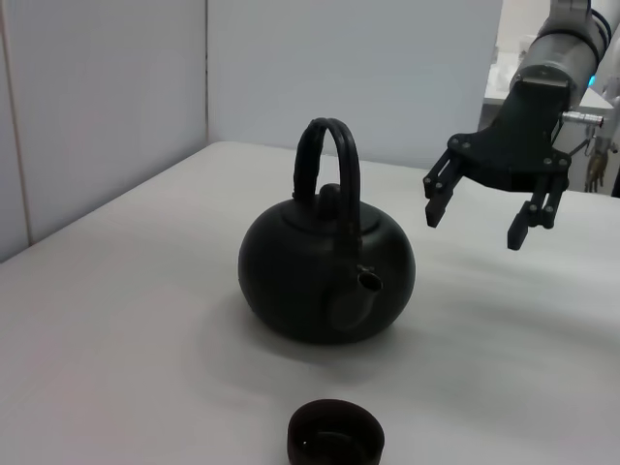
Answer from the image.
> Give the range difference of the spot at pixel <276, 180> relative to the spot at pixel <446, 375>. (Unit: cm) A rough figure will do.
35cm.
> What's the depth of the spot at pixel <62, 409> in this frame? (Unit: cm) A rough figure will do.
36cm.
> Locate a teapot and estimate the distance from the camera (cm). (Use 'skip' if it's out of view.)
<324, 271>, 40cm
